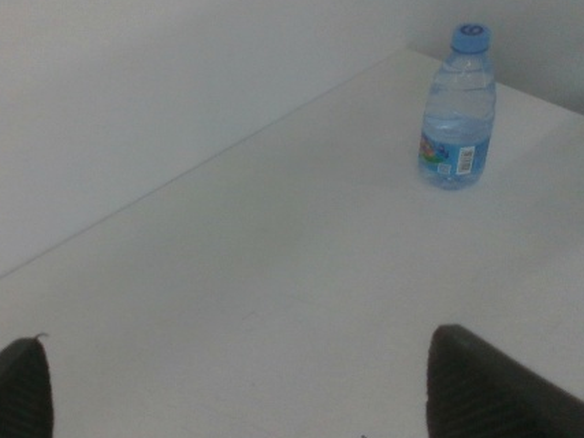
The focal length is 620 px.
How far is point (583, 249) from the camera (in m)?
0.55
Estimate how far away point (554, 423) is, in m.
0.08
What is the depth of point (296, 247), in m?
0.60
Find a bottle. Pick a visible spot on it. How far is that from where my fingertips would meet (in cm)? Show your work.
Where the fingertips would meet: at (246, 369), depth ≈ 11.9 cm
Bottle: at (458, 112), depth ≈ 56.3 cm
Ahead = object depth - fingertip depth = 56.3 - 11.9 = 44.4 cm
Right of the fingertips ≈ 20.6 cm
Down from the fingertips ≈ -12.6 cm
Straight-line distance = sqrt(ahead^2 + right^2 + down^2) = sqrt(44.4^2 + 20.6^2 + (-12.6)^2) = 50.5 cm
